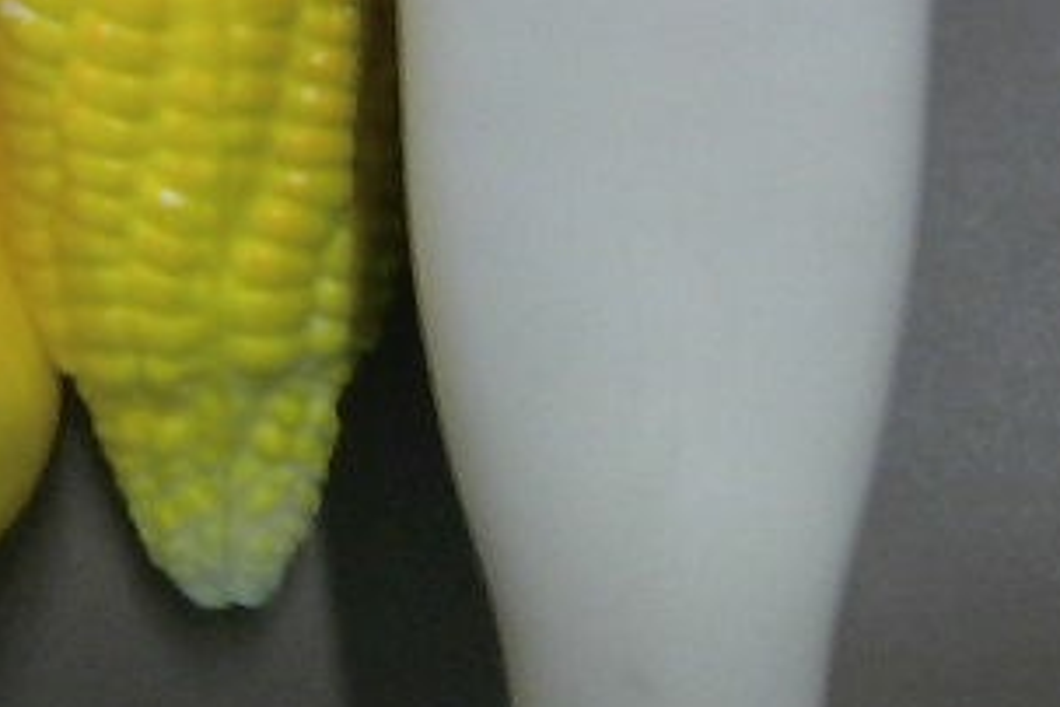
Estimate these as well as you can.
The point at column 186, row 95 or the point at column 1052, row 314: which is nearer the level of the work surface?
the point at column 1052, row 314

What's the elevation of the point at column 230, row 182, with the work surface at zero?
0.036 m

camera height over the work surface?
0.177 m

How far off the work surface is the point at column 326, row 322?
0.031 m

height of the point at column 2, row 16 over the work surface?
0.035 m

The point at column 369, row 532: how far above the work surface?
0.000 m

